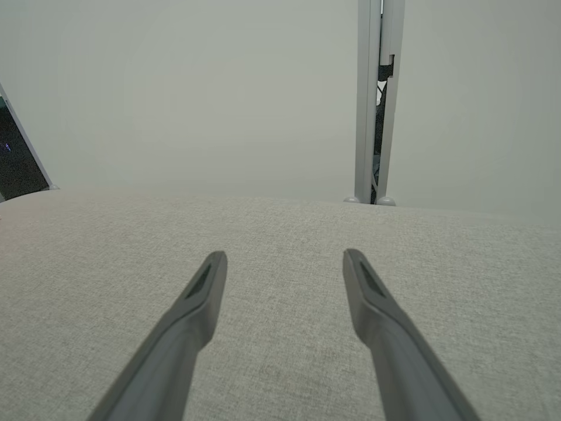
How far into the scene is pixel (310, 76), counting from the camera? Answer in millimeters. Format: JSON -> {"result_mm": 540}
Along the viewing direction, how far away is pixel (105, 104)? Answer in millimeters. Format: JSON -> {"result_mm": 714}
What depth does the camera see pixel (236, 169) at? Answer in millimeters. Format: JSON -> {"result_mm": 687}
